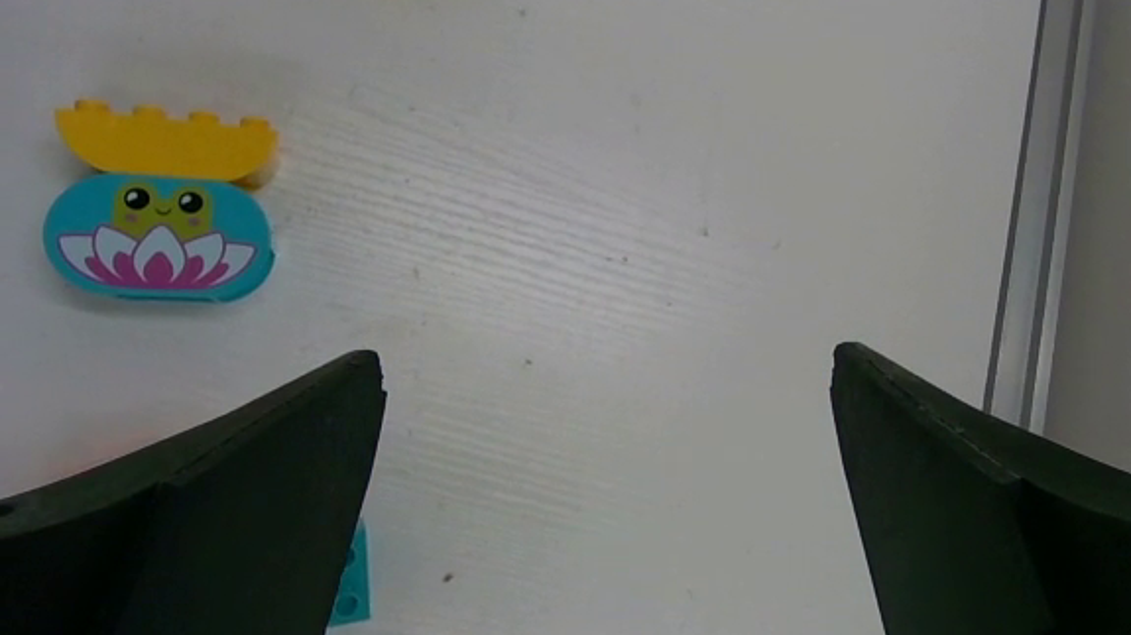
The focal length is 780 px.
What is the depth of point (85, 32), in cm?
26.8
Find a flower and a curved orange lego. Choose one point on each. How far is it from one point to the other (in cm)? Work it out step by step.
Flower: at (160, 262), depth: about 24.3 cm
Curved orange lego: at (142, 140), depth: about 24.5 cm
Difference across the image: about 4.0 cm
Depth difference = 24.5 - 24.3 = 0.2 cm
Total distance = sqrt(difference across the image^2 + depth difference^2) = sqrt(4.0^2 + 0.2^2) = 4.0 cm
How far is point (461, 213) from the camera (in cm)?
31.1
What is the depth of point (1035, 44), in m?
0.46
